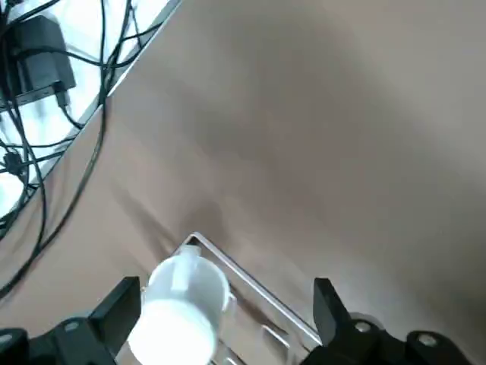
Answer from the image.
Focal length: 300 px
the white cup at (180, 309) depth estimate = 21.1 centimeters.
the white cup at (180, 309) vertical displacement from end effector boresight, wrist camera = 4.4 centimeters down.
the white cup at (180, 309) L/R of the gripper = Left.
